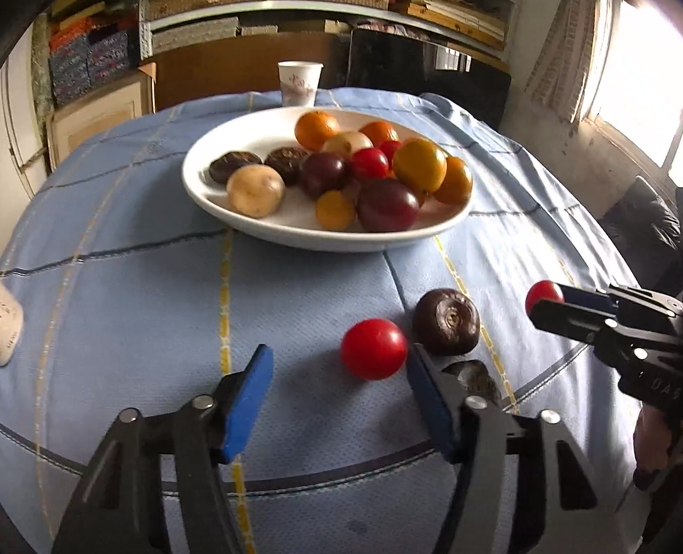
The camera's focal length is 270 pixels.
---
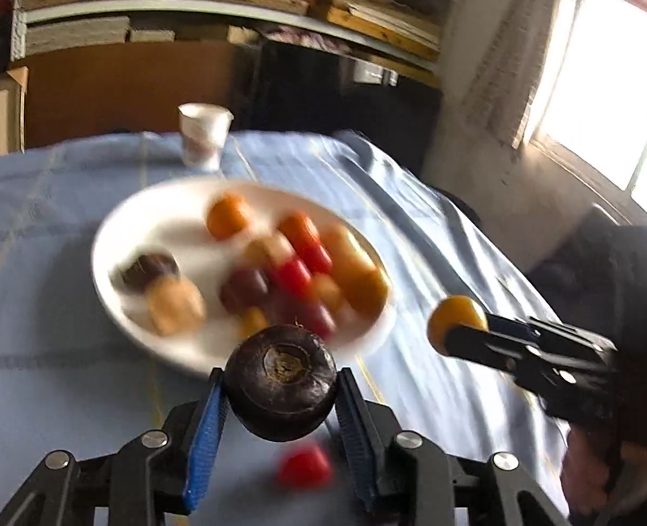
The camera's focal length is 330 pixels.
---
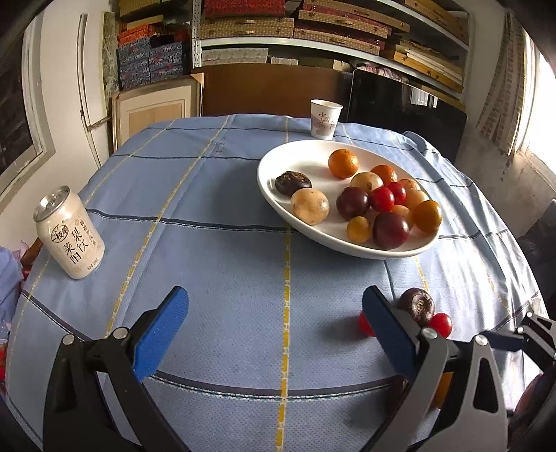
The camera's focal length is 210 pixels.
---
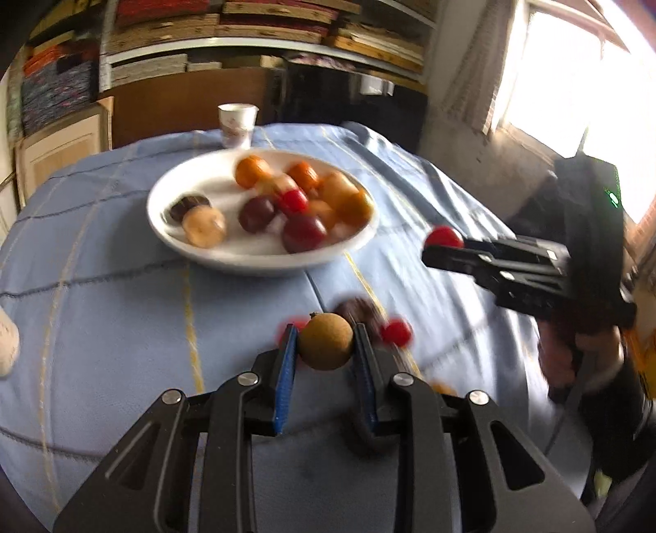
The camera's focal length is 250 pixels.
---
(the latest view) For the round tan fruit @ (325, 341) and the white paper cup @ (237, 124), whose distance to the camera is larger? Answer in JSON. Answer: {"result": "white paper cup"}
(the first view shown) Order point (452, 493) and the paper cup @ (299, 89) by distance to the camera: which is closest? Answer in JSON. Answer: {"result": "point (452, 493)"}
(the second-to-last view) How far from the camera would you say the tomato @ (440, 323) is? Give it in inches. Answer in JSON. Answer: {"result_in": 5}
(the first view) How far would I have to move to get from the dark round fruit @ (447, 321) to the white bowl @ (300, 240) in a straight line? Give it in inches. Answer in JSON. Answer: {"result_in": 4}
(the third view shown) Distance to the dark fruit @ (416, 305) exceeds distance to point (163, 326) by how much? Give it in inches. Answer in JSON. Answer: {"result_in": 3}
